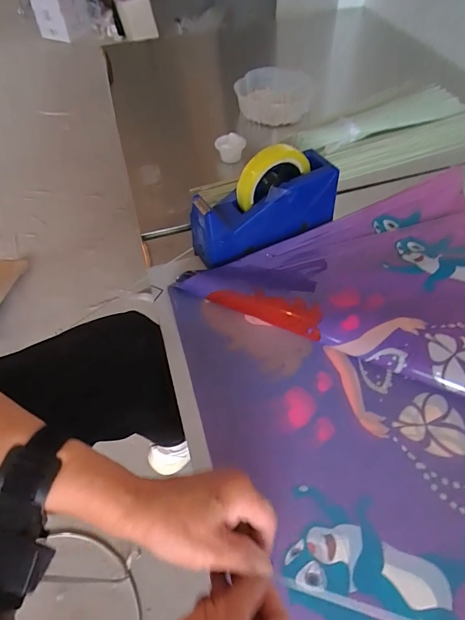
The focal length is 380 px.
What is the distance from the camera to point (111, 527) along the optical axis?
0.25 meters

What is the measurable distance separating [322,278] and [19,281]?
1064mm

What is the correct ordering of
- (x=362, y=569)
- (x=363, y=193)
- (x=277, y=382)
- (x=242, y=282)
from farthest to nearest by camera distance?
(x=363, y=193) > (x=242, y=282) > (x=277, y=382) > (x=362, y=569)

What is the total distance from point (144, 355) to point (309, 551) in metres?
0.26

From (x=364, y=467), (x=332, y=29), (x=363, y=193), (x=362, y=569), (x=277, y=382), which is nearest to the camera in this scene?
(x=362, y=569)

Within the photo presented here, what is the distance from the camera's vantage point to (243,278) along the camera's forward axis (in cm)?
47.5

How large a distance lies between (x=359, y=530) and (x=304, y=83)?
78.2cm

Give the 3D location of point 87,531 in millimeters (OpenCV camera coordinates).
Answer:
(-282, 429, 727)

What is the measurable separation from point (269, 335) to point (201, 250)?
6.36 inches

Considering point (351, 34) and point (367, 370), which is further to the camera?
point (351, 34)

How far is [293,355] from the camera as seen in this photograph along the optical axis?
438 mm

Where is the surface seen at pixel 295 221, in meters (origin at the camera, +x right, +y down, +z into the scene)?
(0.087, -0.122, 0.514)

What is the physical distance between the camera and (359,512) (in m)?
0.34

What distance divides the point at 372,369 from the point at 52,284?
1.10 metres

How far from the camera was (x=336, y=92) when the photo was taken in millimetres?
1421

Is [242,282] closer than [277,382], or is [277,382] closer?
[277,382]

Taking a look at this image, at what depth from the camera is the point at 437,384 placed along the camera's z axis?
1.289ft

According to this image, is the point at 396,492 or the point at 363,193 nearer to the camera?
the point at 396,492

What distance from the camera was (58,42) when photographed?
2276 mm

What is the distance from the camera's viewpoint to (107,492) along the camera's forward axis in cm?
25.2

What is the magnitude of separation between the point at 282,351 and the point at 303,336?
3.0 cm

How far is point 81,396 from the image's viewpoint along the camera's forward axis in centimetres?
42.6

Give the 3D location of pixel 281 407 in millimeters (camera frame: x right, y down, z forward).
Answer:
(53, 105, 404)
